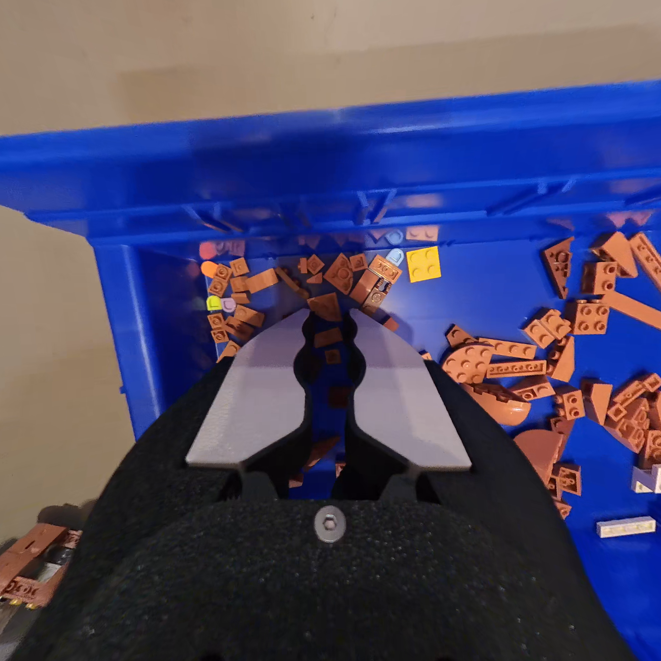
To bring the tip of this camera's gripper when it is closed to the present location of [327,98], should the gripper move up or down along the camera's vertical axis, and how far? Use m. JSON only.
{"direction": "up", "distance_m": 0.106}

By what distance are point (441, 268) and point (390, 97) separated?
8.8 cm

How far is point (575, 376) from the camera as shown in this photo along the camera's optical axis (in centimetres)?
15.8

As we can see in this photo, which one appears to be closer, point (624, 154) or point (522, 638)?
point (522, 638)

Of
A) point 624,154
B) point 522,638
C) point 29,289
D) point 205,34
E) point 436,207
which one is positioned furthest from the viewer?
point 29,289

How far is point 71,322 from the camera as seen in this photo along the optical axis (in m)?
0.161

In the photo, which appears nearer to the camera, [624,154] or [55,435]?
[624,154]

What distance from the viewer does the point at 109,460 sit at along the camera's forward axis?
0.582 feet

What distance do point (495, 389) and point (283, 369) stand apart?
12.4cm

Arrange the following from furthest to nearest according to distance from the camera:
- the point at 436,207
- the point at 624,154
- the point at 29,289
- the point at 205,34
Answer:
1. the point at 29,289
2. the point at 205,34
3. the point at 436,207
4. the point at 624,154

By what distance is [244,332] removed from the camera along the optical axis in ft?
0.504

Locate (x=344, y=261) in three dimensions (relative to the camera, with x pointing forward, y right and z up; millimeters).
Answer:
(144, 7, 36)

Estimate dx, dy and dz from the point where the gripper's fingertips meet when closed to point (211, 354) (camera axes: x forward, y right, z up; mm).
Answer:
(10, -66, -22)

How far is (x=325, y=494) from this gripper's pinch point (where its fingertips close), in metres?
0.115

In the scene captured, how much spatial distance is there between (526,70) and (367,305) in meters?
0.135

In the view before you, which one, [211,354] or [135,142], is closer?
[135,142]

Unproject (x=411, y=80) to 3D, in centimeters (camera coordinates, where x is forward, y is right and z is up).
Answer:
(13.5, 4.0, 12.2)

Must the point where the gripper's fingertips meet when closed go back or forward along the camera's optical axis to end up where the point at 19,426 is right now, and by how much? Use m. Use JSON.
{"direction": "forward", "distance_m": 0.029}

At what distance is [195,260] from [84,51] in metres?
0.112

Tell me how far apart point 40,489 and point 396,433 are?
24.8 centimetres

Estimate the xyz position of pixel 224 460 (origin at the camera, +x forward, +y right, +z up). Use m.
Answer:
(0.064, -0.024, -0.030)

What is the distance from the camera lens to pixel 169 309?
0.404ft

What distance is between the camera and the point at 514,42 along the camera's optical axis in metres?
0.131

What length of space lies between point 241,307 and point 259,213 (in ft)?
0.256

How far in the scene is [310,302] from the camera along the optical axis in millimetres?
148

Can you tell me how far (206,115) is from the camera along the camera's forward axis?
0.459ft

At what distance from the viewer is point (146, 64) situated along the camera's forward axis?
136mm
